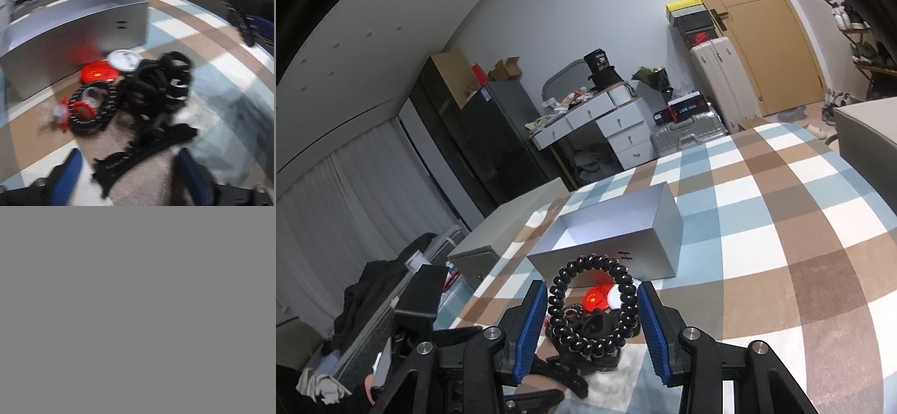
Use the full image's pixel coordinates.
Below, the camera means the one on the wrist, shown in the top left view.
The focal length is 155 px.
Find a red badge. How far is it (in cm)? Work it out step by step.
Pixel: (98, 72)
Opposite edges: (79, 74), (115, 68)
Size in pixels = √((115 - 79)² + (74 - 68)²) = 36 px
True size ≈ 4.0 cm
Depth = focal length · true size / size in pixels = 155 · 4.0 / 36 = 17.2 cm
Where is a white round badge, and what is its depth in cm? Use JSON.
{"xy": [124, 60], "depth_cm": 17.3}
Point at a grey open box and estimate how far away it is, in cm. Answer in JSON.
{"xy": [72, 40], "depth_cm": 13.9}
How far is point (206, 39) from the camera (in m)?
0.219
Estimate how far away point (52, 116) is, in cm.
12.4
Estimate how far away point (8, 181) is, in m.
0.101
